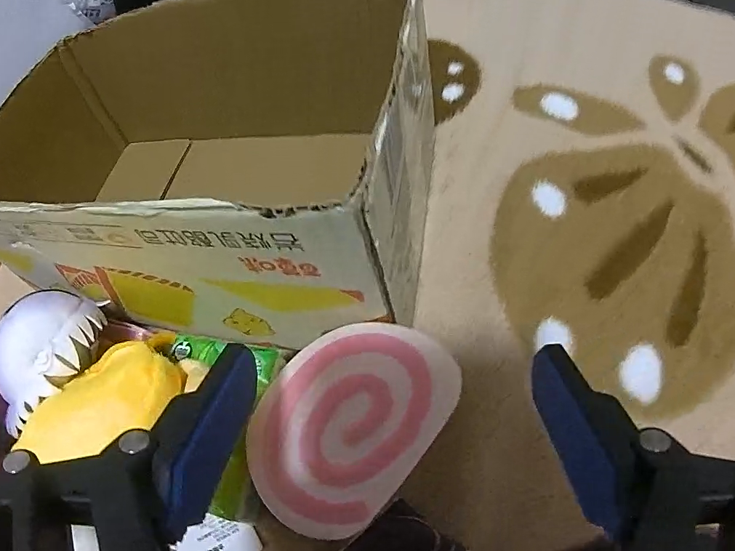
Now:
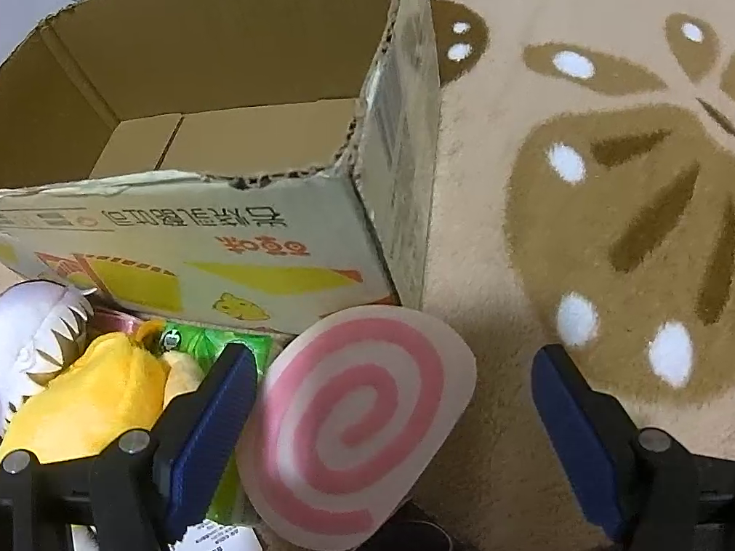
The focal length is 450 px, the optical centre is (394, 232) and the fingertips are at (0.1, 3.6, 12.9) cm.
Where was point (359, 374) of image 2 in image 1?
[358, 383]
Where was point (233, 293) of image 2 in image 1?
[244, 309]
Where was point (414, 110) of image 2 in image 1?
[411, 148]
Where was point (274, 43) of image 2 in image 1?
[283, 81]
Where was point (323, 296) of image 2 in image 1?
[327, 313]
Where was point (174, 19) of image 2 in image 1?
[189, 51]
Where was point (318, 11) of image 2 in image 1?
[325, 54]
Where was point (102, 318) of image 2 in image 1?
[113, 328]
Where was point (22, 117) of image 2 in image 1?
[38, 133]
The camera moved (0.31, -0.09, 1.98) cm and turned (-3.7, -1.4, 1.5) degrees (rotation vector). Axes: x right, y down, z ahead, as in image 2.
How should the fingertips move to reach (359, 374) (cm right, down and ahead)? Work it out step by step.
Same point in image 1: (358, 383)
Lens distortion: small
With the camera's turn undone = (358, 383) rotated by (3.7, 1.4, -1.5) degrees = (373, 352)
Shift in y = 352 − 374 = -22 px
Pixels from centre = 352 − 232 = 120 px
Depth = (focal length × move down − pixels from centre × move ahead) / shift = (450 × (-0.09) − 120 × 1.98) / (-22) = (-40.5 − 237.6) / (-22) = -278.1 / (-22) = 12.6 cm
Right of the camera = (x − centre x) × depth / focal length = (359 − 394) × 12.6 / 450 = -1.0 cm
Down from the camera = (y − centre y) × depth / focal length = (374 − 232) × 12.6 / 450 = 4.0 cm
Offset = (right, down, depth) − fingertips = (-1.0, 4.0, 12.6) − (0.1, 3.6, 12.9) = (-1.1, 0.4, -0.3) cm
Between the fingers? yes
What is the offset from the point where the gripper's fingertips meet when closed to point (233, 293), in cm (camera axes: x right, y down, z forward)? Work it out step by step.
Same point in image 1: (244, 309)
Lens distortion: small
With the camera's turn undone = (244, 309) rotated by (3.7, 1.4, -1.5) degrees = (259, 283)
Shift in x = 259 − 233 = 26 px
Pixels from centre = 259 − 394 = -135 px
Depth = (focal length × move right − pixels from centre × move ahead) / shift = (450 × 0.31 − (-135) × 1.98) / 26 = (139.5 − (-267.3)) / 26 = 406.8 / 26 = 15.6 cm
Right of the camera ≈ -6.0 cm
Down from the camera ≈ 2.2 cm
Offset = (right, down, depth) − fingertips = (-6.0, 2.2, 15.6) − (0.1, 3.6, 12.9) = (-6.1, -1.4, 2.7) cm
Between the fingers? no
